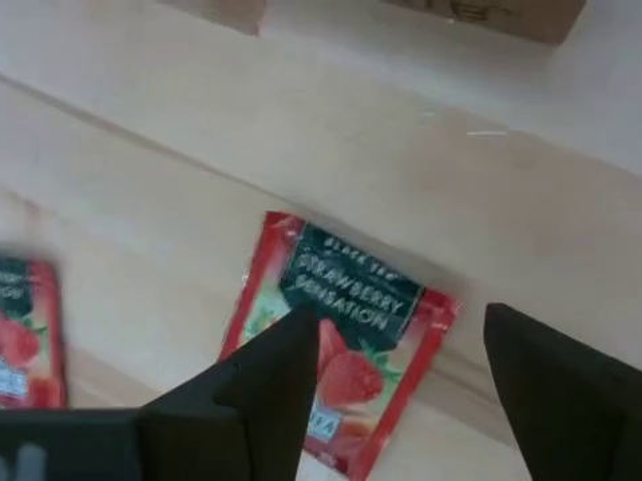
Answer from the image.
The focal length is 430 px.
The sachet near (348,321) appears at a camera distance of 136mm.
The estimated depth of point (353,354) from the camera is 138mm.
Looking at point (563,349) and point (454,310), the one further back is point (454,310).
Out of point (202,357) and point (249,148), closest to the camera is point (249,148).
